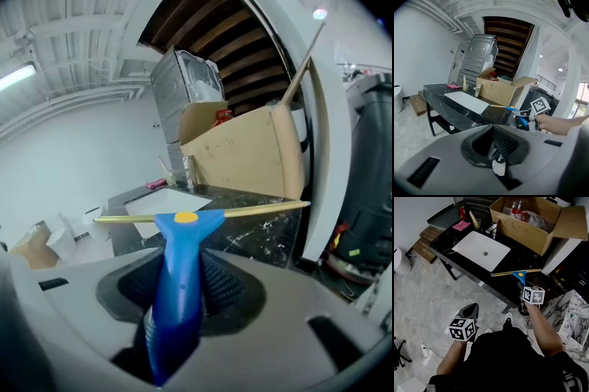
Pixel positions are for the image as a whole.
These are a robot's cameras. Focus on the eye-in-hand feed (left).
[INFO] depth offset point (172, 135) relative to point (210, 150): 55.6 centimeters
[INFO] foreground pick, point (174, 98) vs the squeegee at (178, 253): the squeegee at (178, 253)
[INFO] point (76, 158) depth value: 137.8 centimeters
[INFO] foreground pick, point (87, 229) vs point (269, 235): point (269, 235)
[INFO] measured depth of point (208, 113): 64.3 centimeters
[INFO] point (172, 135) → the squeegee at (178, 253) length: 115.2 centimeters
